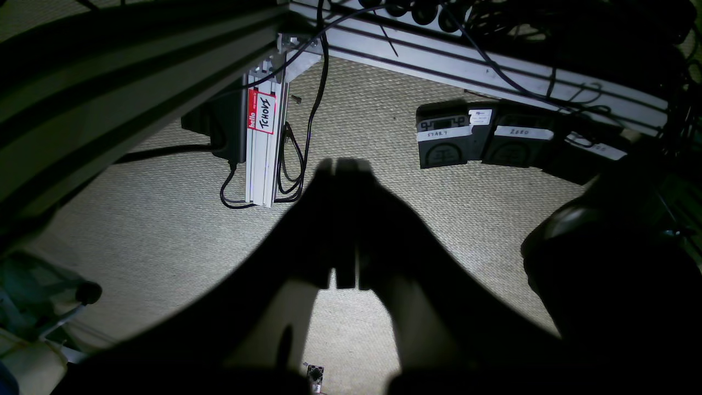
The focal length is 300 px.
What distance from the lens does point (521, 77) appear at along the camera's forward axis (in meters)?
0.442

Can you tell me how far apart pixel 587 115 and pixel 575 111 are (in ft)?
0.074

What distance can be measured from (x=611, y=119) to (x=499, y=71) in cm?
20.4

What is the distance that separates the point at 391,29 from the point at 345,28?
68 mm

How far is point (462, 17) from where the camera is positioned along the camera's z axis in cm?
40.8

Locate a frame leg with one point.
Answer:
(263, 148)

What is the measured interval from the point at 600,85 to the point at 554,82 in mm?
65

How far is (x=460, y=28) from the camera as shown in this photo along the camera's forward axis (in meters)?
0.413

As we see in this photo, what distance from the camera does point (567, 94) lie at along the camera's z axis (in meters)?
0.448

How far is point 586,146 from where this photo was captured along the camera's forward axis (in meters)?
0.507

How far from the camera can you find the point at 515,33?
16.28 inches

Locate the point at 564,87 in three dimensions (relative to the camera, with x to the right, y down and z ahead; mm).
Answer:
(314, -164, 443)

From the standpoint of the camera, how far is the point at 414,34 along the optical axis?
42.8cm

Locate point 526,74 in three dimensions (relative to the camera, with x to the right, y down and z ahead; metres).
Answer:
(0.255, -0.181, 0.438)

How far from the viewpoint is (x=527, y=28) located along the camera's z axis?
16.08 inches
